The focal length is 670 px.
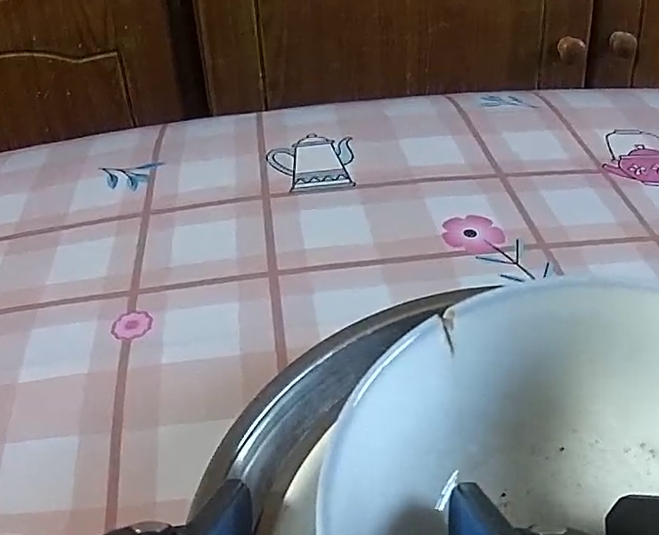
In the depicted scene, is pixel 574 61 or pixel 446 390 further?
pixel 574 61

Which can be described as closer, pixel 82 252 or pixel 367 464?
pixel 367 464

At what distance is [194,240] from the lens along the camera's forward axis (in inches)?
12.26

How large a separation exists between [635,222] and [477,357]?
207 mm

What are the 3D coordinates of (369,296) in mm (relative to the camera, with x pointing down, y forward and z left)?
(12, 272, -16)

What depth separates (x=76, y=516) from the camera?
0.646ft

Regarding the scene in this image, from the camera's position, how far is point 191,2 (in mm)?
524

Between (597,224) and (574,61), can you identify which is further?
(574,61)

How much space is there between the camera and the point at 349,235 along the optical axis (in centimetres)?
30.7

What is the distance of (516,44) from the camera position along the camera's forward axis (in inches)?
21.65

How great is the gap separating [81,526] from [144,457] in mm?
33

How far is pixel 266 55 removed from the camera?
0.543 m

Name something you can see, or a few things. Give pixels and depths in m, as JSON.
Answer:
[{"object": "worktop", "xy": [47, 273], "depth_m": 0.301}, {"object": "white bowl", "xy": [609, 399], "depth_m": 0.151}]

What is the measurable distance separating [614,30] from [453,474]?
20.98 inches

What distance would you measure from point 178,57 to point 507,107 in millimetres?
293

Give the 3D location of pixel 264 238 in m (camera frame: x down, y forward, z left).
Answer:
(-0.014, 0.310, 0.030)

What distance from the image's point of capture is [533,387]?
0.151 m

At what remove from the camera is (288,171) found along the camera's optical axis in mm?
354
